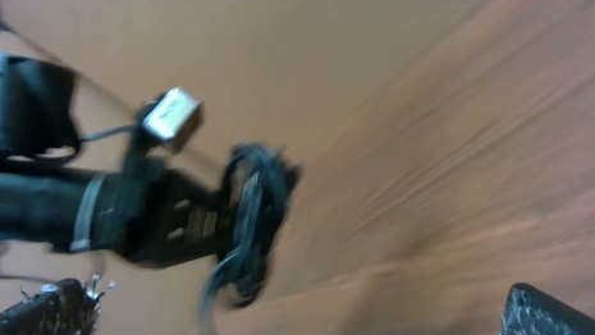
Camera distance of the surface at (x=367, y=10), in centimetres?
approximately 63.0 cm

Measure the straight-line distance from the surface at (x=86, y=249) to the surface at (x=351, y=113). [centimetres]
approximately 59.6 cm

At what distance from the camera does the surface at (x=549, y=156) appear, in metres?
approximately 0.313 m

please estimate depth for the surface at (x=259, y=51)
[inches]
approximately 30.3 in

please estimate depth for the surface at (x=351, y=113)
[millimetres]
approximately 799 mm

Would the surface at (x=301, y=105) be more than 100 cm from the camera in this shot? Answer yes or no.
no

